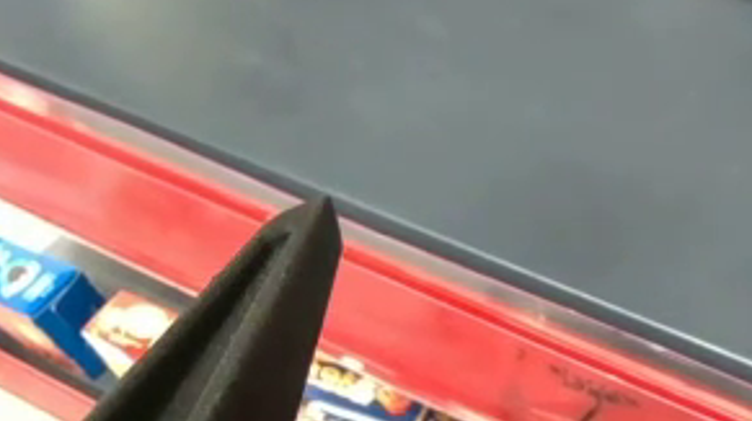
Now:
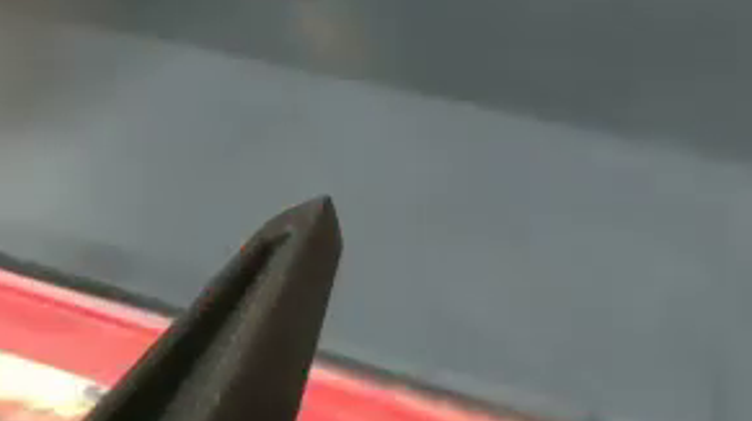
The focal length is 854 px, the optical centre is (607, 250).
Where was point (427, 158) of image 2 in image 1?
out of view
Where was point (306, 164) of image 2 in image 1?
[729, 110]
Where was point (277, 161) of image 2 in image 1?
[684, 101]
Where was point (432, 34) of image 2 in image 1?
out of view
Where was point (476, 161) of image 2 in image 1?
out of view
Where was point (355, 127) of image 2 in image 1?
out of view
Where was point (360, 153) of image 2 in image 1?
out of view
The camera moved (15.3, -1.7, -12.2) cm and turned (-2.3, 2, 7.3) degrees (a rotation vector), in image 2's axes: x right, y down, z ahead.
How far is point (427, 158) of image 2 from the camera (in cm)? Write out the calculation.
Match in image 1: out of view, so can't triangulate
Depth by eye: about 37.1 cm
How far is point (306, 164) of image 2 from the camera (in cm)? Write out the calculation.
Match in image 1: (729, 110)
Lens distortion: small
Without the rotation = (729, 110) rotated by (2.3, -2, -7.3) degrees = (679, 63)
Disparity in x = 679 - 306 = 373 px
Pixels from centre = 679 - 607 = 72 px
Depth = (focal length * move right - pixels from centre * move ahead) / disparity = (854 * 15.3 - 72 * (-12.2)) / 373 = (13066.2 - (-878.4)) / 373 = 13944.6 / 373 = 37.4 cm
